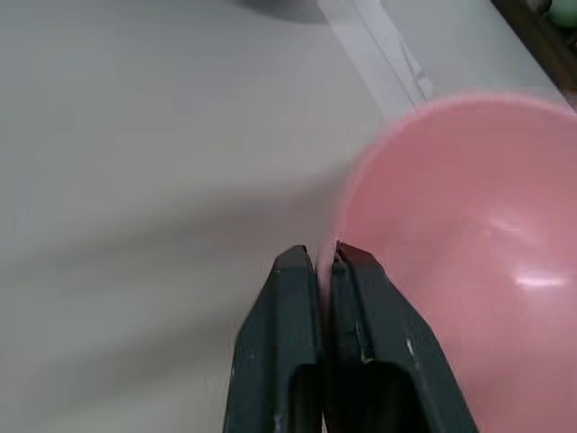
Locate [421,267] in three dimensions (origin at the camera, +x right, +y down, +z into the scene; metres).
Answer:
(0.052, 0.019, 0.133)

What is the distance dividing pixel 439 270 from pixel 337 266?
0.07 m

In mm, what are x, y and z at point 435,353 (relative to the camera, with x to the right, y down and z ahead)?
(26, 23, 60)

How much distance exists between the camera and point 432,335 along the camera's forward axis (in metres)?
0.06

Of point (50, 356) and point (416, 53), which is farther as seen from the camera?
point (416, 53)

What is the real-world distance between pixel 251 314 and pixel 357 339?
2.0 cm

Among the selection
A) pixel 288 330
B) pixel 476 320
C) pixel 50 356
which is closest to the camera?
pixel 288 330

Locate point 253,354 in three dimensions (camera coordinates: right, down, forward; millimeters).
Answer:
(-5, 23, 60)

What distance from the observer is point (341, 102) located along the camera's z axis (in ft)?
0.67

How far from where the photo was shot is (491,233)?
14.0 centimetres

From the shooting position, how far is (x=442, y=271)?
13.5cm

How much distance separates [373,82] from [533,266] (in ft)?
0.47

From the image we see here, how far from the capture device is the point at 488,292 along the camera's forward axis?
13.8 centimetres

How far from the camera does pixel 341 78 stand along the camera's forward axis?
213 millimetres

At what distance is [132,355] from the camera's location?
0.11 metres

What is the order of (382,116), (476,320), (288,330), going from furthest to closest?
(382,116) > (476,320) > (288,330)

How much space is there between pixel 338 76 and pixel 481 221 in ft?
0.40

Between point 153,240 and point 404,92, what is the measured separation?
187mm

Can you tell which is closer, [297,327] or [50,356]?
[297,327]

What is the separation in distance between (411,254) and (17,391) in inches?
5.14

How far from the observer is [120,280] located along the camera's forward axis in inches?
4.67

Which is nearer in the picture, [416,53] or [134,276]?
[134,276]

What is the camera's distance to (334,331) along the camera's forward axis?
67mm
